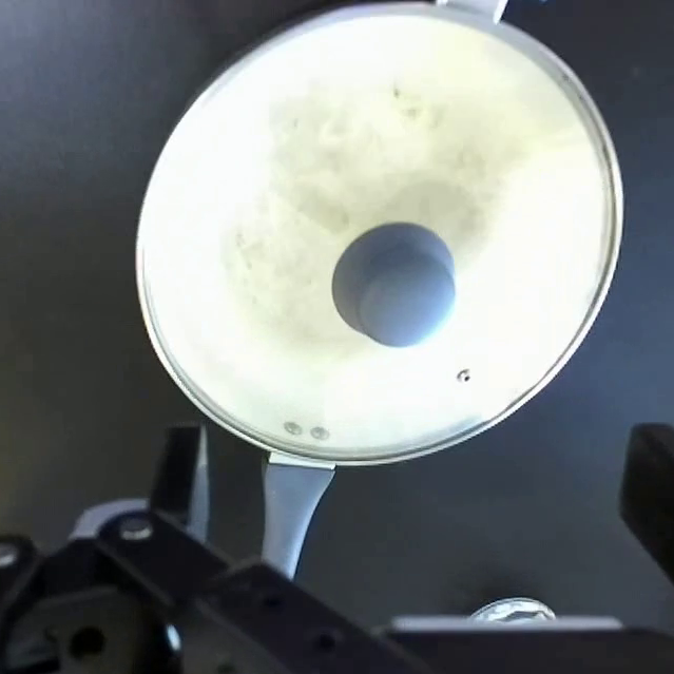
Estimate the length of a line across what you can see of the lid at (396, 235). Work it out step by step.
Real size ≈ 27.0 cm
Edges: (137, 235), (619, 235)
Apparent size = 619 − 137 = 482 px
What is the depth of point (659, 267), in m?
0.538
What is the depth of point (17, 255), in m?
0.483
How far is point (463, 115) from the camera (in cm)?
46.5
